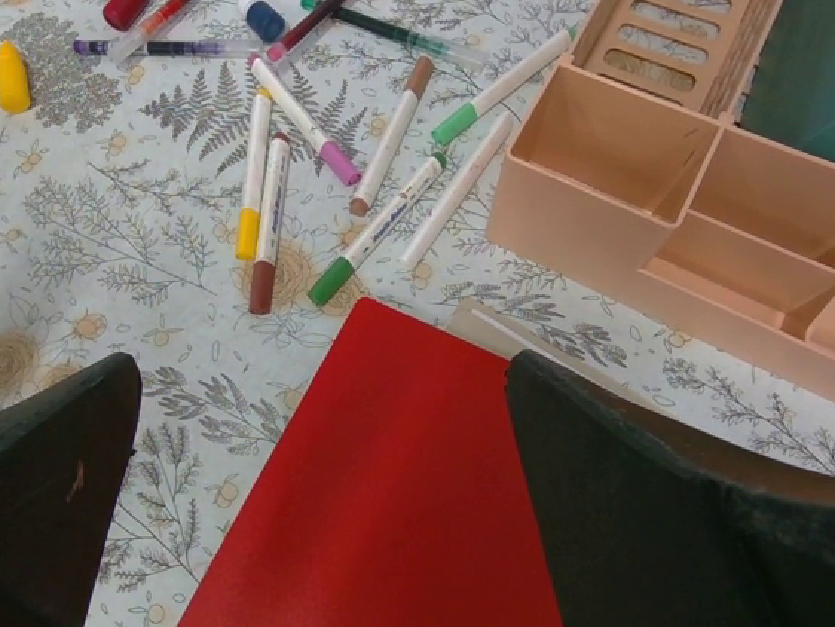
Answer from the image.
Input: The red folder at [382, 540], the yellow bottle at [11, 67]: which is nearer to the fingertips? Use a full sentence.
Output: The jaws are nearer to one of the red folder and the yellow bottle at [11, 67], namely the red folder.
